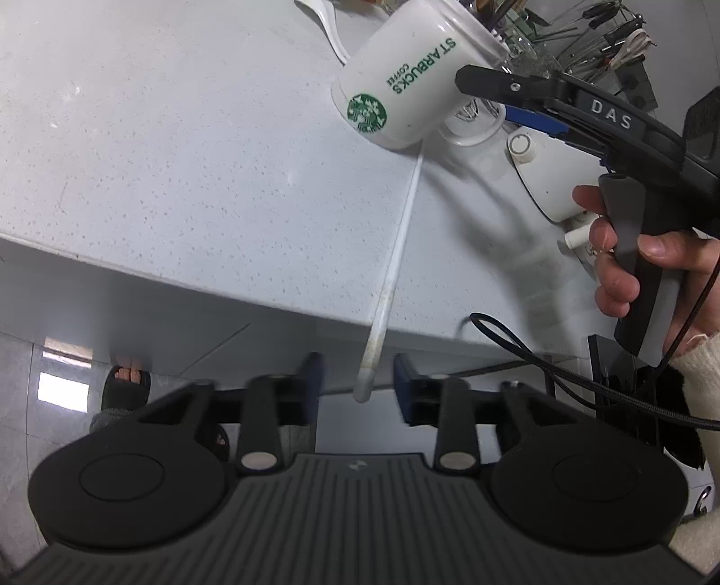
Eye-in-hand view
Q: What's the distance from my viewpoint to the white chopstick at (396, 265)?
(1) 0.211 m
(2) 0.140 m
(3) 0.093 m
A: 1
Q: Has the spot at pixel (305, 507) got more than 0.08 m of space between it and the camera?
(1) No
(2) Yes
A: 1
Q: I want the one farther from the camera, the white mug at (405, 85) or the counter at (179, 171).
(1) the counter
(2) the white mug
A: 2
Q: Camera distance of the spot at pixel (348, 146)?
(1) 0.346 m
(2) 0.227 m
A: 2
